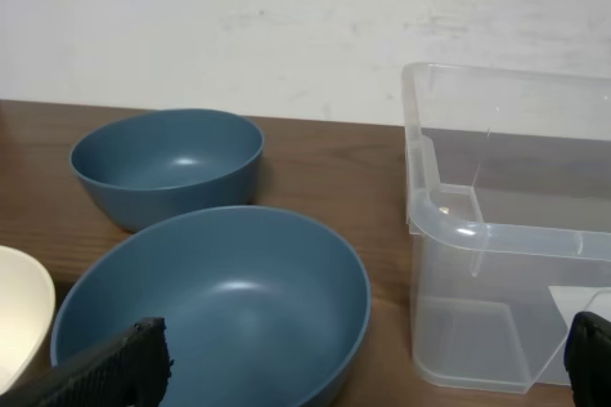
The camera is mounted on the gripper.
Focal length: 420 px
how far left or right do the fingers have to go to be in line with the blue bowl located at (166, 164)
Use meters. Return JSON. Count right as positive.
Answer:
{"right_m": -0.214}
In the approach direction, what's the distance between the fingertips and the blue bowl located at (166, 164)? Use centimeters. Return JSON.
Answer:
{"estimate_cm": 35.5}
